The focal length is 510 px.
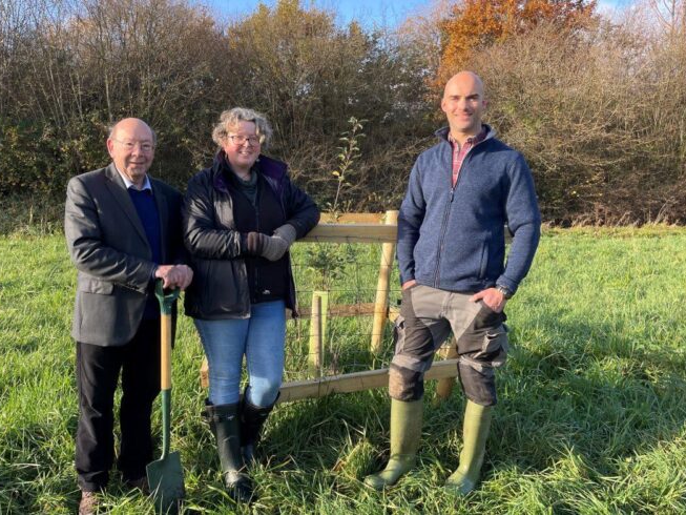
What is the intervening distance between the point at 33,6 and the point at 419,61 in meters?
9.76

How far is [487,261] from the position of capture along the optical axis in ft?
7.92

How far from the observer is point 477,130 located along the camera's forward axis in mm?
2453

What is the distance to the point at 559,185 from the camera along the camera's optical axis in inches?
595

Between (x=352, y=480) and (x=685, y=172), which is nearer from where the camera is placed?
(x=352, y=480)

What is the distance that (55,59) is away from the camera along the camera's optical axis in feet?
35.1

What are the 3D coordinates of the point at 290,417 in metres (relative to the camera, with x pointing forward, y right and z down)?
(2.99, -0.31, 0.94)

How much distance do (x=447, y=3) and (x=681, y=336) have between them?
17.0 metres

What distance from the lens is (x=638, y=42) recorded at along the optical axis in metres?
15.5

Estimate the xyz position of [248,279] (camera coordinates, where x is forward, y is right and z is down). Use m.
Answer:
(2.46, -0.46, 0.10)

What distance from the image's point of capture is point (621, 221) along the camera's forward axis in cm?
1532

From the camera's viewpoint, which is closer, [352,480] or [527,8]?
[352,480]

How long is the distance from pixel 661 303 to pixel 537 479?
3755 mm

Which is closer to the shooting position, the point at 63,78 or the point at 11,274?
the point at 11,274

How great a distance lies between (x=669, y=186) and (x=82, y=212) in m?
17.5

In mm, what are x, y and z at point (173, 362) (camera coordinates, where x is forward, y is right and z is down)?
(3401, -1141, 705)

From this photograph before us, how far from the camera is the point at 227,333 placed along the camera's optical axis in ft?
8.09

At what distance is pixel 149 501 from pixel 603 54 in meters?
16.6

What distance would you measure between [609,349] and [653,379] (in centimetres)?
41

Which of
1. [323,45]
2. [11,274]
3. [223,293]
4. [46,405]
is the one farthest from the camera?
[323,45]

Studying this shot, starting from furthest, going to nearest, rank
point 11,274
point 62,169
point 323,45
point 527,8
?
1. point 527,8
2. point 323,45
3. point 62,169
4. point 11,274

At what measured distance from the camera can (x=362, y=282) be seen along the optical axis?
4.02 meters

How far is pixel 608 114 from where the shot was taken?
1483 cm
